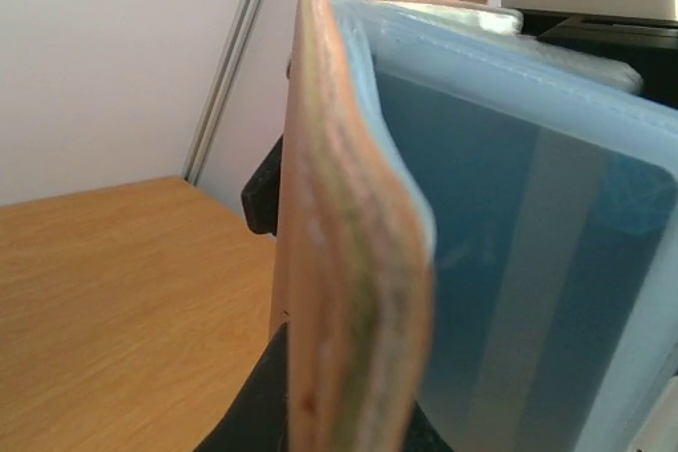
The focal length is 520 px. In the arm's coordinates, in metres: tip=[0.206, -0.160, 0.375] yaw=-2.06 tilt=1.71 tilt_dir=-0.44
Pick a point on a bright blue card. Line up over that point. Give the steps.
Bright blue card: pixel (519, 275)
Going straight down, the gripper lands at: (325, 349)
Offset right in the picture ~ 0.028 m
Offset up in the picture ~ 0.001 m
Picture right, in the arm's axes = (cos(yaw), sin(yaw)) = (cos(-2.06), sin(-2.06)) = (-0.470, -0.883)
Picture up, in the arm's axes = (-sin(yaw), cos(yaw)) = (0.883, -0.470)
Move = offset right * picture right + offset up * picture up = 0.028 * (-0.470, -0.883) + 0.001 * (0.883, -0.470) = (-0.012, -0.025) m
Target = tip + move = (0.206, -0.160) + (-0.012, -0.025) = (0.194, -0.185) m
Distance to move = sqrt((-0.012)**2 + (-0.025)**2) = 0.028 m
Lined up before moving (within 0.02 m)? 0.028 >= 0.02, so no
